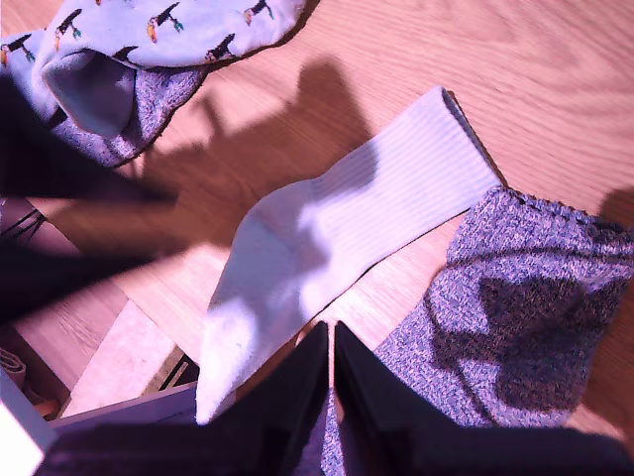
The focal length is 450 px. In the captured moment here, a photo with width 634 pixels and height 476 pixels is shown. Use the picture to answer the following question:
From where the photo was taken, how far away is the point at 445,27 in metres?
0.265

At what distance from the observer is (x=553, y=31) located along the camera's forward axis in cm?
24.7

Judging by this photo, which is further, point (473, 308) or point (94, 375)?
point (94, 375)

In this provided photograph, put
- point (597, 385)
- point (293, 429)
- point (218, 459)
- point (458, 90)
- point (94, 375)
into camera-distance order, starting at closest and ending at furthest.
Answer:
point (218, 459), point (293, 429), point (597, 385), point (458, 90), point (94, 375)

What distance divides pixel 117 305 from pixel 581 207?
1.304 metres

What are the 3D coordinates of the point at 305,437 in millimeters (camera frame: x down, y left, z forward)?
(38, 3, 86)

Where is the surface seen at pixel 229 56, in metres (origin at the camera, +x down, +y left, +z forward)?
(-0.123, 0.063, 0.301)

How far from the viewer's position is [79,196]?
0.207 m

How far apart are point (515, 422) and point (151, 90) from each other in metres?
0.306

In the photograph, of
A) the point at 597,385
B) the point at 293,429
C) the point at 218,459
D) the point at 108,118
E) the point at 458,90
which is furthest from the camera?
the point at 108,118

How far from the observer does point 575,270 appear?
213mm

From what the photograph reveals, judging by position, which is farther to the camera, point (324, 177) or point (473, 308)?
point (324, 177)

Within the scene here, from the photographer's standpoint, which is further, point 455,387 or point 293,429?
point 455,387

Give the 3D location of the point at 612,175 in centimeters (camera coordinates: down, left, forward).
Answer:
(-3.4, -15.1, 23.6)

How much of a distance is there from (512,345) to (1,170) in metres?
0.253

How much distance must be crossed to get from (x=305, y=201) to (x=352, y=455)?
0.650 ft

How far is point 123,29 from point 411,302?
24.9 centimetres

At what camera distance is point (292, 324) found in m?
0.283

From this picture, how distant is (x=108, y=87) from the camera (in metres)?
0.307

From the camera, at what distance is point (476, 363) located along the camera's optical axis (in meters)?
0.243

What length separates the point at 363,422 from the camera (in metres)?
0.083

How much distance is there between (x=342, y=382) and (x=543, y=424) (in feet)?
0.565

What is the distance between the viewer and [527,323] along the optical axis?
9.05 inches
